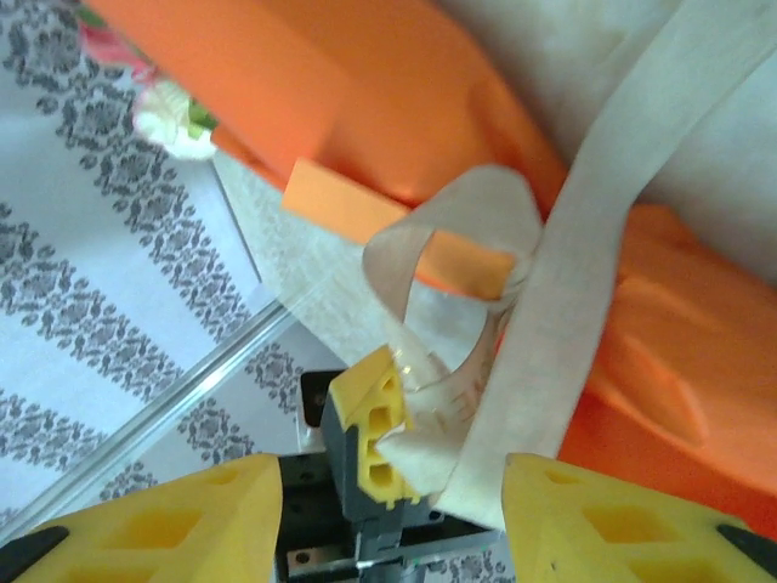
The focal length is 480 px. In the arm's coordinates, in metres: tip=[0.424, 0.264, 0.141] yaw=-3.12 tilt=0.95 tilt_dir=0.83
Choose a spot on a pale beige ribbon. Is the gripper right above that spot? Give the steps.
Pale beige ribbon: at (713, 43)
Spot straight below the gripper: (700, 134)
Error right in the picture ≈ -0.012 m, after correcting for the viewing angle (in raw pixels, the point is right of the landing spot)
Error up in the picture ≈ 0.023 m
Picture right, in the arm's axes = (cos(yaw), sin(yaw)) = (cos(-3.12), sin(-3.12)) = (-1.000, -0.022)
Picture up, in the arm's axes = (-sin(yaw), cos(yaw)) = (0.022, -1.000)
Move = error right × picture right + error up × picture up = -0.012 × (-1.000, -0.022) + 0.023 × (0.022, -1.000) = (0.013, -0.023) m
Goal = tip + move = (0.424, 0.264) + (0.013, -0.023) = (0.437, 0.241) m
Distance to move = √(0.013² + (-0.023)²) = 0.026 m
Lined up (within 0.02 m)? 0.026 ≥ 0.02, so no
